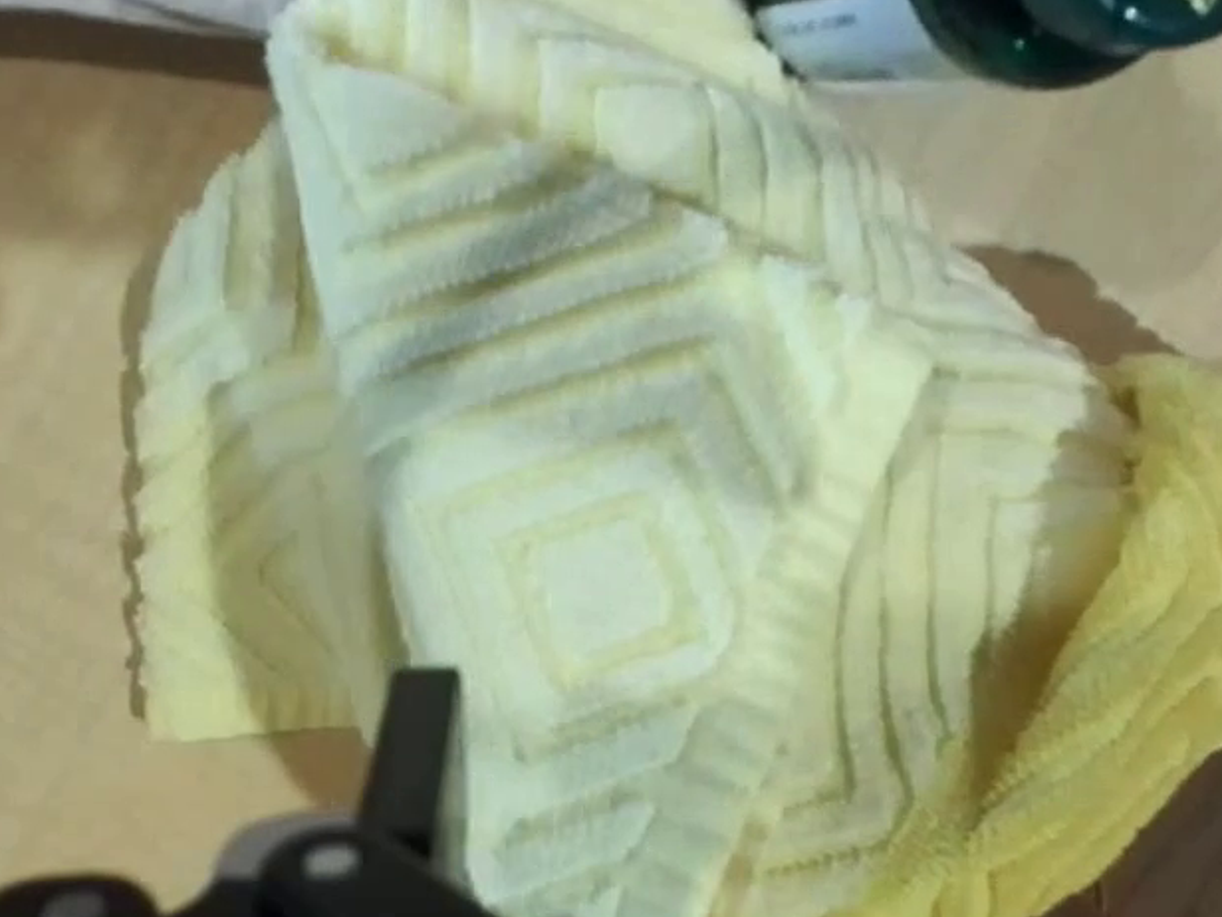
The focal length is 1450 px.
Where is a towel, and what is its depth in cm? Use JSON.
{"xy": [615, 433], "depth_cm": 21.5}
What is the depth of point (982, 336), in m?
0.252
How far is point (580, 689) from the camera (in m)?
0.210
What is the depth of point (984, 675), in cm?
24.0
